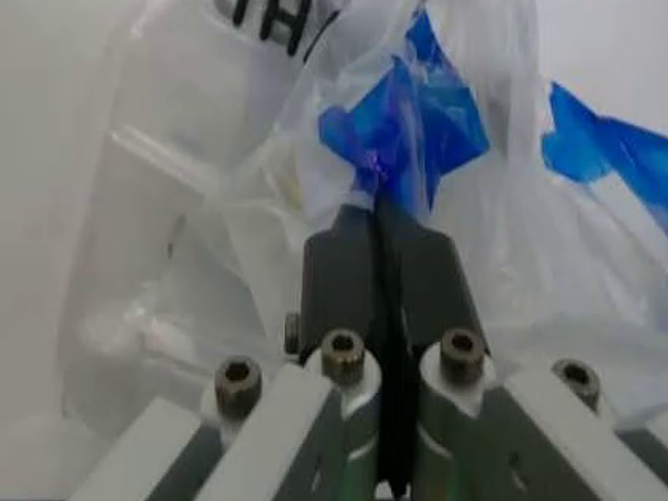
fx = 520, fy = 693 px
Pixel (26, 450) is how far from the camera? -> roughly 42.7 centimeters
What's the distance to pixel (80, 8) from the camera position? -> roughly 28.9 centimeters
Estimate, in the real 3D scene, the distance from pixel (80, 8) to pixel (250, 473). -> roughly 29.1 centimeters
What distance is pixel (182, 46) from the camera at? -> roughly 29.4 centimeters
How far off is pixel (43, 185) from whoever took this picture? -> roughly 32.9 centimeters
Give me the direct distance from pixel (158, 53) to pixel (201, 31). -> roughly 2.7 centimeters
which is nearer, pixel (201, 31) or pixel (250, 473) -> pixel (250, 473)
